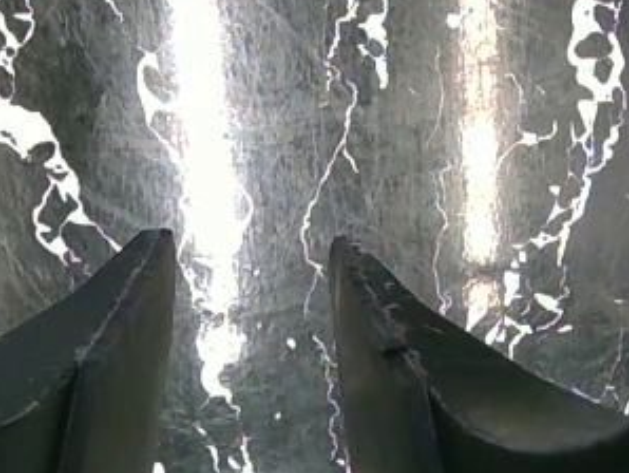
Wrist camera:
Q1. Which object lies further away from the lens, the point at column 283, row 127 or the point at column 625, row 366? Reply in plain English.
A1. It would be the point at column 625, row 366.

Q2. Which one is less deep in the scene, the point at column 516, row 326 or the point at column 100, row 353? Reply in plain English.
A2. That's the point at column 100, row 353.

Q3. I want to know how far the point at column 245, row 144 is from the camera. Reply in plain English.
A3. Its depth is about 0.284m.

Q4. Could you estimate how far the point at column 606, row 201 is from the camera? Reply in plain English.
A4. Its depth is about 0.343m.

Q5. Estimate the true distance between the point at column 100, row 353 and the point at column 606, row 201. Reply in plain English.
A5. approx 0.294m

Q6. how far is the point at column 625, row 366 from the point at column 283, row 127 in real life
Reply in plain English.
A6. Around 0.195m.

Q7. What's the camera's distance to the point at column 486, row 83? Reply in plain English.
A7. 0.308m.

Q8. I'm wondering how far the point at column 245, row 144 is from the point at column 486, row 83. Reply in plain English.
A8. I'd say 0.095m.

